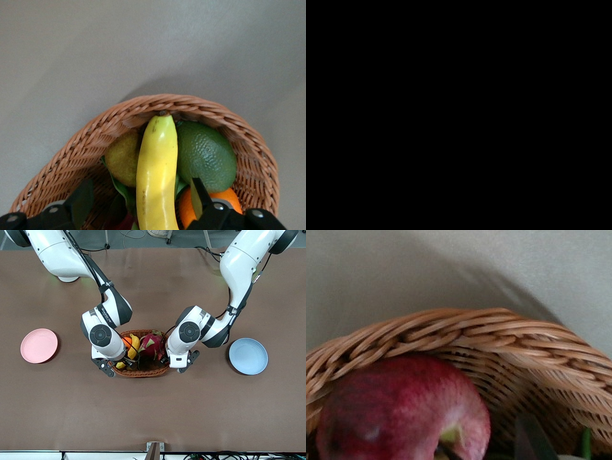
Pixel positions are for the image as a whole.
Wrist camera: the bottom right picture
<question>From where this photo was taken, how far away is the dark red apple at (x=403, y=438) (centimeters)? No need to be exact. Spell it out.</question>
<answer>Fourteen centimetres</answer>
